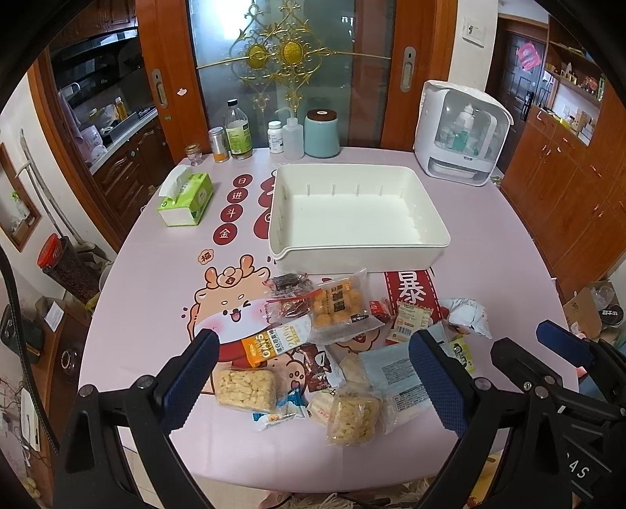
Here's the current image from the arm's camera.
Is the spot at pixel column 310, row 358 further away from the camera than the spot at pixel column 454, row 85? no
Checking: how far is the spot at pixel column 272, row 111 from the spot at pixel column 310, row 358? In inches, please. ~29.2 in
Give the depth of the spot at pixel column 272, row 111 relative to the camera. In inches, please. ~26.5 in
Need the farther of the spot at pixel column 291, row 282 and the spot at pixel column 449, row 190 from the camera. the spot at pixel column 449, row 190
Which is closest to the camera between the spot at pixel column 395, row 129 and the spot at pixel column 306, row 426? the spot at pixel column 306, row 426
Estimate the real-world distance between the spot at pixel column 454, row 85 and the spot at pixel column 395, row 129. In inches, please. ~11.5 in
